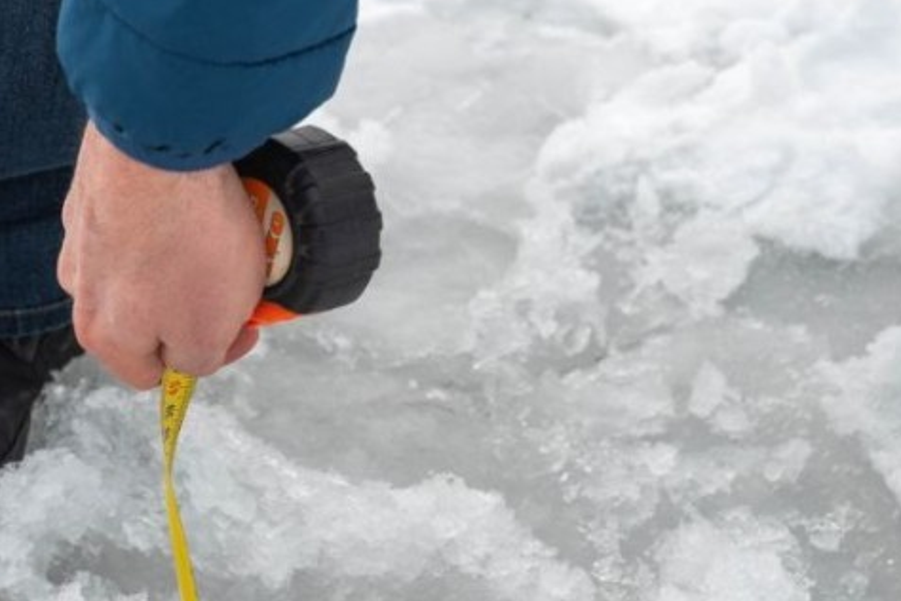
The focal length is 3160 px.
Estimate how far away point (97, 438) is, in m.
1.667
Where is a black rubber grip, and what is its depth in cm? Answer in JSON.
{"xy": [320, 217], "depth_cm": 132.7}
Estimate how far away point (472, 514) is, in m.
1.638
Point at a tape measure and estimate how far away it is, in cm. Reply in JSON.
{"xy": [301, 284], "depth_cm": 134.5}
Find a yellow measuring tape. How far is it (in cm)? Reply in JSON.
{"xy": [192, 596], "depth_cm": 144.3}
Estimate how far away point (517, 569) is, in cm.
161.1
